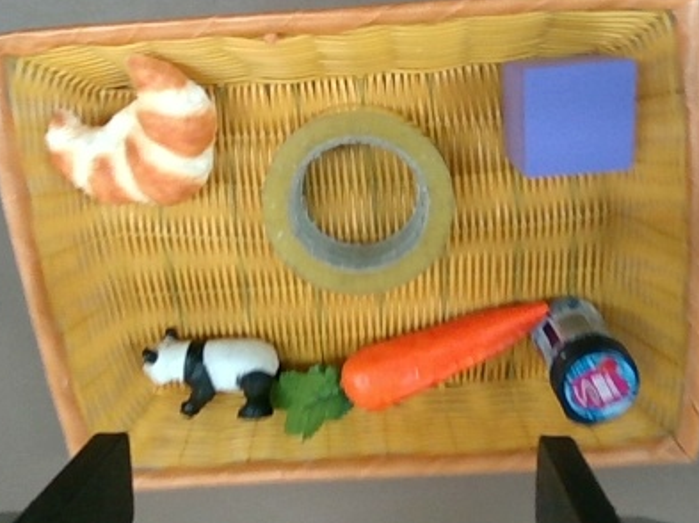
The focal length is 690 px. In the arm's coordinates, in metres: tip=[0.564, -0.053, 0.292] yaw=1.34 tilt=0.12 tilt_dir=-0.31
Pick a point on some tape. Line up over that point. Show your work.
Tape: pixel (338, 265)
Spot straight below the gripper: (365, 218)
Error right in the image: about -0.015 m
Error up in the image: about -0.019 m
Image right, in the arm's axes = (cos(yaw), sin(yaw)) = (cos(1.34), sin(1.34)) = (0.229, 0.973)
Image up, in the arm's axes = (-sin(yaw), cos(yaw)) = (-0.973, 0.229)
Move = error right * image right + error up * image up = -0.015 * (0.229, 0.973) + (-0.019) * (-0.973, 0.229) = (0.015, -0.019) m
New position = tip + move = (0.564, -0.053) + (0.015, -0.019) = (0.579, -0.072) m
Distance to move = sqrt(0.015^2 + (-0.019)^2) = 0.024 m
Already lined up (within 0.02 m)? 0.024 >= 0.02, so no
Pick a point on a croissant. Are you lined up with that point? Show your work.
Croissant: pixel (152, 155)
Spot straight below the gripper: (365, 218)
Error right in the image: about -0.120 m
Error up in the image: about 0.051 m
Image right, in the arm's axes = (cos(yaw), sin(yaw)) = (cos(1.34), sin(1.34)) = (0.229, 0.973)
Image up, in the arm's axes = (-sin(yaw), cos(yaw)) = (-0.973, 0.229)
Move = error right * image right + error up * image up = -0.120 * (0.229, 0.973) + 0.051 * (-0.973, 0.229) = (-0.077, -0.105) m
New position = tip + move = (0.564, -0.053) + (-0.077, -0.105) = (0.487, -0.158) m
Distance to move = sqrt((-0.077)^2 + (-0.105)^2) = 0.130 m
Lined up (within 0.02 m)? 0.130 >= 0.02, so no
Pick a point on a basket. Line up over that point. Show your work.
Basket: pixel (112, 274)
Spot straight below the gripper: (365, 218)
Error right in the image: about -0.169 m
Error up in the image: about -0.034 m
Image right, in the arm's axes = (cos(yaw), sin(yaw)) = (cos(1.34), sin(1.34)) = (0.229, 0.973)
Image up, in the arm's axes = (-sin(yaw), cos(yaw)) = (-0.973, 0.229)
Move = error right * image right + error up * image up = -0.169 * (0.229, 0.973) + (-0.034) * (-0.973, 0.229) = (-0.006, -0.172) m
New position = tip + move = (0.564, -0.053) + (-0.006, -0.172) = (0.558, -0.225) m
Distance to move = sqrt((-0.006)^2 + (-0.172)^2) = 0.172 m
Already lined up (within 0.02 m)? 0.172 >= 0.02, so no
